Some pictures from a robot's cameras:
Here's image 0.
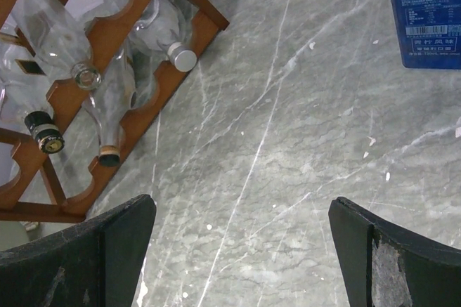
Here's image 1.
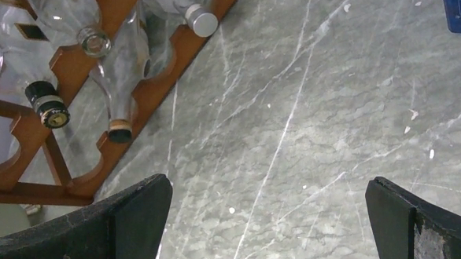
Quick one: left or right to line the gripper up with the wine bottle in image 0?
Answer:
Left
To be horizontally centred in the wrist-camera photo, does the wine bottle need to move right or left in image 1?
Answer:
Right
